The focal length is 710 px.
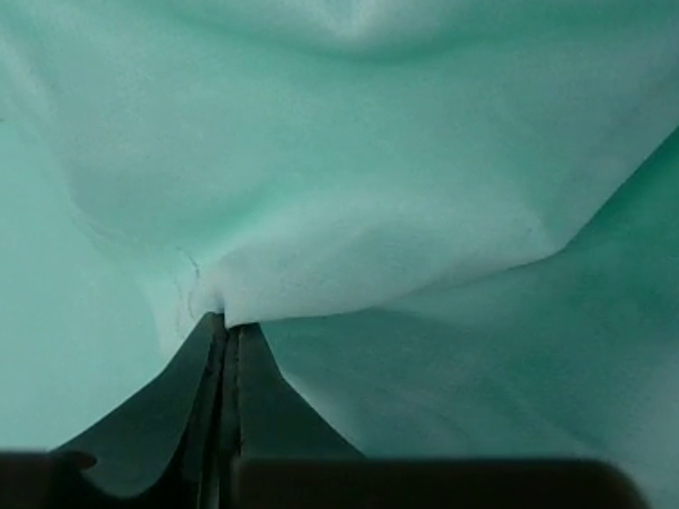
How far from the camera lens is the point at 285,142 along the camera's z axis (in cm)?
15.1

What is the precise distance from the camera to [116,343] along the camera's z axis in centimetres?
18.8

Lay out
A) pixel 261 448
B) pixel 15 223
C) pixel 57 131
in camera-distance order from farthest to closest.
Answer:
pixel 15 223
pixel 57 131
pixel 261 448

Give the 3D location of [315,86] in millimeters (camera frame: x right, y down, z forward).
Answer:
(-5, -34, 144)

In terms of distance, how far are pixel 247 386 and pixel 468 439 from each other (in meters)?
0.071

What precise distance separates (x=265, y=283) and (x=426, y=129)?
1.81 inches

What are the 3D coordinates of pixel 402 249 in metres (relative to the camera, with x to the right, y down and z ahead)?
(0.012, -0.001, 0.142)

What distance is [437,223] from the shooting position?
0.455ft

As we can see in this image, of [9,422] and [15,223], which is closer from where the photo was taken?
[15,223]

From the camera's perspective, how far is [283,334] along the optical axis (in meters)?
0.163

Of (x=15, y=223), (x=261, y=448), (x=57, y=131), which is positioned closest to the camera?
(x=261, y=448)

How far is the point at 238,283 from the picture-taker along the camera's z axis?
15.5 centimetres

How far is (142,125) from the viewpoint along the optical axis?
16.0 cm

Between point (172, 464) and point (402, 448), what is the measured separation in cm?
9.7

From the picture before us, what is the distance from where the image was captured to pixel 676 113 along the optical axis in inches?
4.91

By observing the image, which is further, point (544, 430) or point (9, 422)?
point (9, 422)

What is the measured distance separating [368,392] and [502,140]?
0.062 meters

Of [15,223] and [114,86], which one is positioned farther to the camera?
[15,223]

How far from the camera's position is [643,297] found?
0.452ft

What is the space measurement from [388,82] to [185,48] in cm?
4.7

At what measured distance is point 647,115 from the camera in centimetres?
12.6

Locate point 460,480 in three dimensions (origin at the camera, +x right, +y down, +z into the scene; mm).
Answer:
(6, 11, 34)

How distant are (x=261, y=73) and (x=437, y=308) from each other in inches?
2.42
